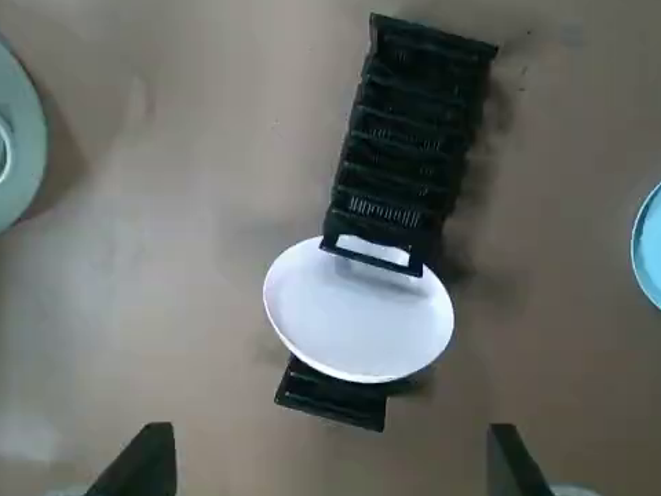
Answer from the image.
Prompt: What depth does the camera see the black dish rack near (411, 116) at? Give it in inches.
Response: Roughly 20.6 inches from the viewpoint.

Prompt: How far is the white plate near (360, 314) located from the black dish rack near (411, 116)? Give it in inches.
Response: Around 8.0 inches.

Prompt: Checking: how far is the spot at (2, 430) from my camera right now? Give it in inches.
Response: The camera is 27.9 inches from the spot at (2, 430).

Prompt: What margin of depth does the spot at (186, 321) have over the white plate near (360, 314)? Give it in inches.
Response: Something like 4.5 inches.

